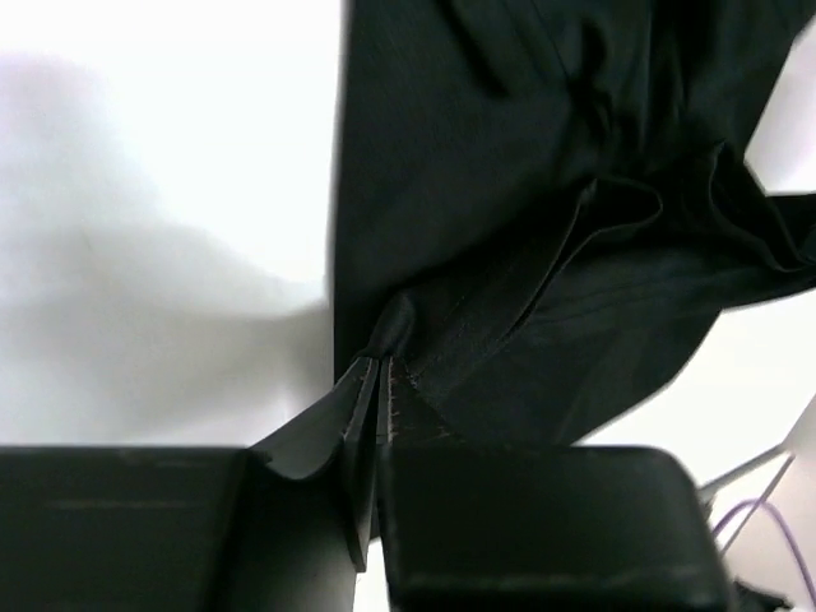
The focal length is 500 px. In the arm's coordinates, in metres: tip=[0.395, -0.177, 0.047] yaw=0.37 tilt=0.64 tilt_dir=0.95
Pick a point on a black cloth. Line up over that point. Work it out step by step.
Black cloth: at (553, 211)
Going straight down, the gripper lands at: (334, 318)
Error right in the image ≈ 0.094 m
Error up in the image ≈ 0.022 m
Image right, in the arm's axes = (cos(yaw), sin(yaw)) = (cos(0.37), sin(0.37)) = (0.932, 0.362)
Image up, in the arm's axes = (-sin(yaw), cos(yaw)) = (-0.362, 0.932)
Move = error right × image right + error up × image up = 0.094 × (0.932, 0.362) + 0.022 × (-0.362, 0.932) = (0.080, 0.055) m
New position = tip + move = (0.395, -0.177) + (0.080, 0.055) = (0.475, -0.122) m
Length of the move = √(0.080² + 0.055²) = 0.097 m
Lined up before the move (within 0.02 m)? 0.097 ≥ 0.02, so no
